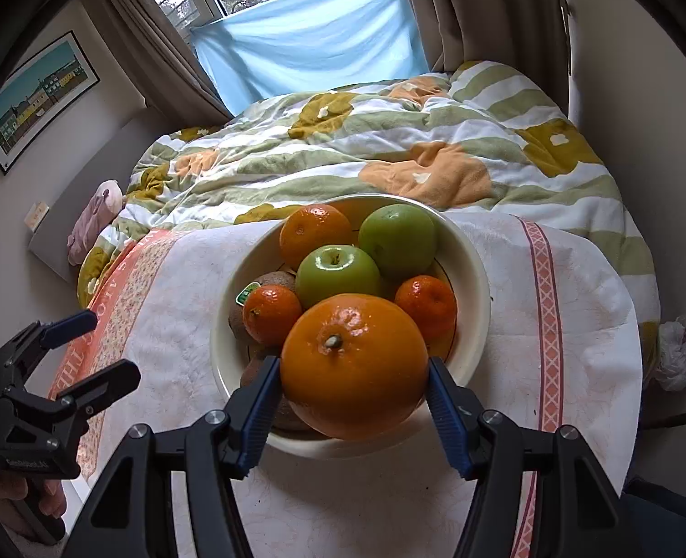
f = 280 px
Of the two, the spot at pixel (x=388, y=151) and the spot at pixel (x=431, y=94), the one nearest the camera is the spot at pixel (x=388, y=151).
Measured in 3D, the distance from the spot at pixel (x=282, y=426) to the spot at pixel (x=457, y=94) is 998 mm.
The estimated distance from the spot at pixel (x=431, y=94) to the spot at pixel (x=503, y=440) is 1004 mm.
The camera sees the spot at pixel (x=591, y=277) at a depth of 144 mm.
